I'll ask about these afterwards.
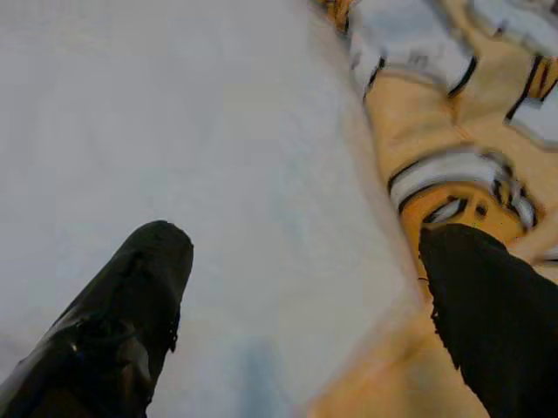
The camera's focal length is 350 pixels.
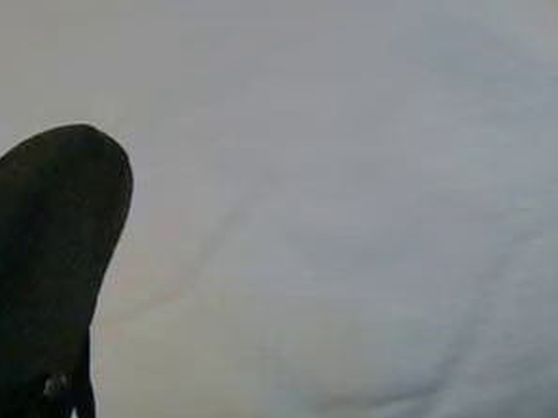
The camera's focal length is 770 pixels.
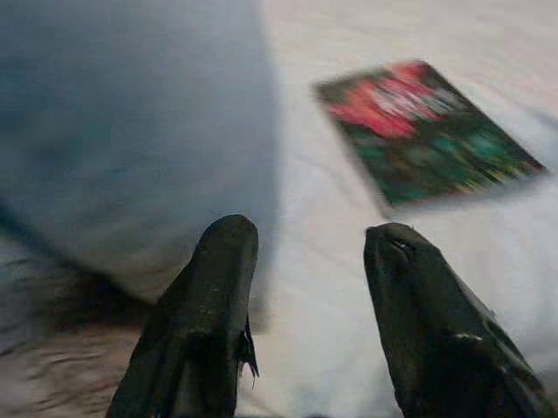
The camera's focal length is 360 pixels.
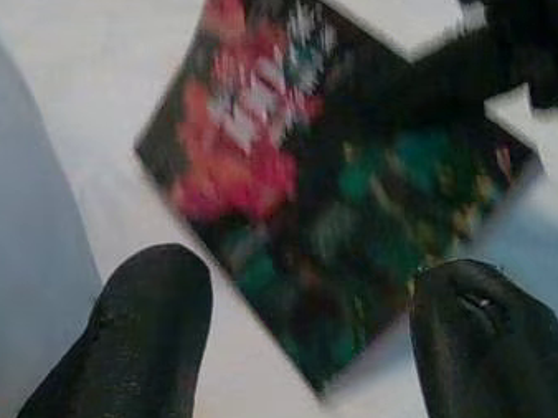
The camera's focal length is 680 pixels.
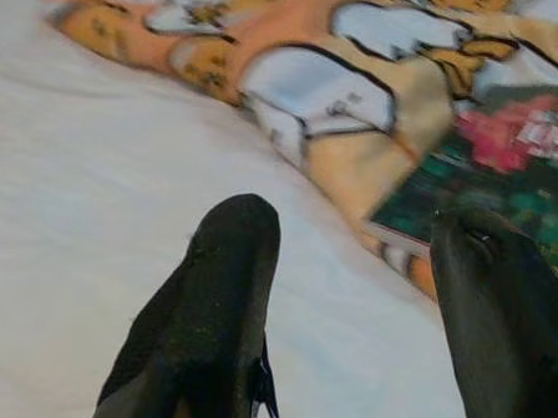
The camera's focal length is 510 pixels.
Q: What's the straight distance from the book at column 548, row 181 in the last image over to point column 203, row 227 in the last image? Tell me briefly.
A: Looks like 0.287 m.
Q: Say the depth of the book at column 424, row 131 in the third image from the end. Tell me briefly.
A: Estimated at 0.340 m.
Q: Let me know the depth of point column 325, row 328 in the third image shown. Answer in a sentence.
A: It's roughly 0.243 m from the lens.
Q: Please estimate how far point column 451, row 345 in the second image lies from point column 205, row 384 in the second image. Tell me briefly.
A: Looks like 0.105 m.
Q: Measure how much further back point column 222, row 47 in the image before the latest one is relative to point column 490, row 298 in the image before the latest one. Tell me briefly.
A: Just about 0.284 m.
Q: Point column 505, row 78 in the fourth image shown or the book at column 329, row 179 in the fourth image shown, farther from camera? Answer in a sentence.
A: I'd go with the book at column 329, row 179 in the fourth image shown.
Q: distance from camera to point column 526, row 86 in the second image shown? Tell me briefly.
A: Looks like 0.423 m.
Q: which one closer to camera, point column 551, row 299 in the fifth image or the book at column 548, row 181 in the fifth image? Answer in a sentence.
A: Point column 551, row 299 in the fifth image is the nearer one.
